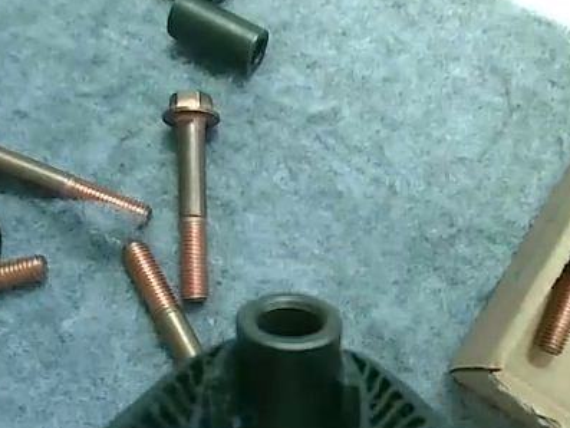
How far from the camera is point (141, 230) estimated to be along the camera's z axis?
0.24 meters

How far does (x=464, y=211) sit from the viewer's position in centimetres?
23.8

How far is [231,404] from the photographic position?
11.5cm

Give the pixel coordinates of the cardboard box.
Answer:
(534, 315)

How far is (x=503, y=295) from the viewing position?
209mm

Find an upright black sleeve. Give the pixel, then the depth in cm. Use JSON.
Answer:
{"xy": [287, 394], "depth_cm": 11.1}

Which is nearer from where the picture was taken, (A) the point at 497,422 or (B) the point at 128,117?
(A) the point at 497,422

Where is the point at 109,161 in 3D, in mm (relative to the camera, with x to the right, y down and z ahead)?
(-65, -19, 245)

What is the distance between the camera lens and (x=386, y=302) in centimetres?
23.0

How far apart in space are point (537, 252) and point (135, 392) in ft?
0.46

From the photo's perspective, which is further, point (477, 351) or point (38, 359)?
point (38, 359)

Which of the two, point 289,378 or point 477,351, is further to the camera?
point 477,351

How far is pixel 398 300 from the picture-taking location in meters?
0.23

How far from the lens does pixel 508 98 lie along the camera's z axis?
250 millimetres

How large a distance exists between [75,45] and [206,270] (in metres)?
0.10

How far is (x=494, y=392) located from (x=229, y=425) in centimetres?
10.6

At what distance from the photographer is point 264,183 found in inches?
9.54

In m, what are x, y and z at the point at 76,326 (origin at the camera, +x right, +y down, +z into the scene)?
(-0.072, 0.039, 0.229)

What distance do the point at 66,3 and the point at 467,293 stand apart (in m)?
0.19
